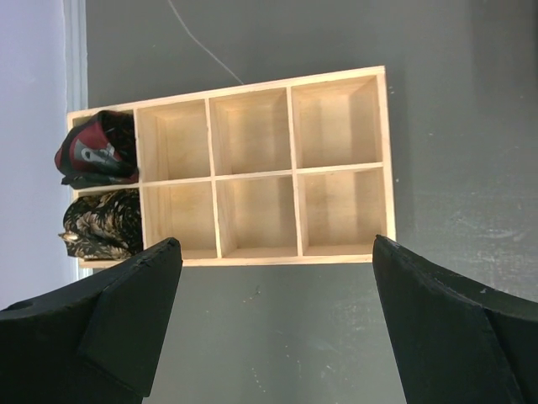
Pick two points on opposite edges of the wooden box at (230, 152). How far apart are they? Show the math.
Actual span ≈ 15.7 cm
Endpoints: (226, 89), (239, 264)
Span in the image = √((239 - 226)² + (264 - 89)²) = 175 px
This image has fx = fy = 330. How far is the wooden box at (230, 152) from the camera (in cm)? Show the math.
Depth = focal length × actual span / span in the image = 330 × 15.7 / 175 = 29.6 cm
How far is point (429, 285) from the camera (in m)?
0.093
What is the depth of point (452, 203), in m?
0.303
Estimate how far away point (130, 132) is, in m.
0.324
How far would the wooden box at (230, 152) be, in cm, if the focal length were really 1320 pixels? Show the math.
Depth = focal length × actual span / span in the image = 1320 × 15.7 / 175 = 118.4 cm
